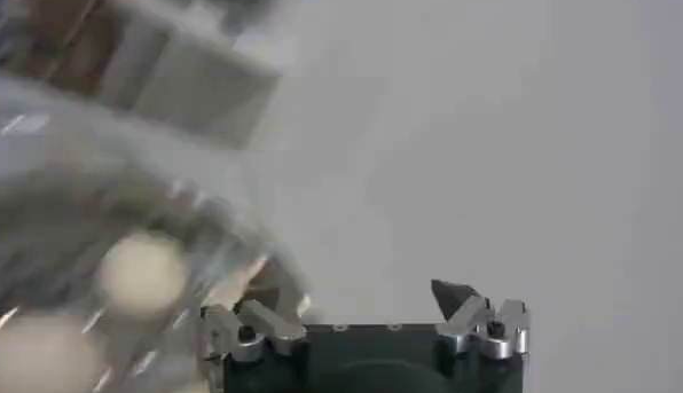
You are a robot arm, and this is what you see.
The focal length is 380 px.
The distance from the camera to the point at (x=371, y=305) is fifty-six centimetres.
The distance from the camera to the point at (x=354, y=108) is sixty-seven centimetres.
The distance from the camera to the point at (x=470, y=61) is fifty-two centimetres.
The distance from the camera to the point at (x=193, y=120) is one hundred eighteen centimetres.
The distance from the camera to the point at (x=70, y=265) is thirty-two centimetres.
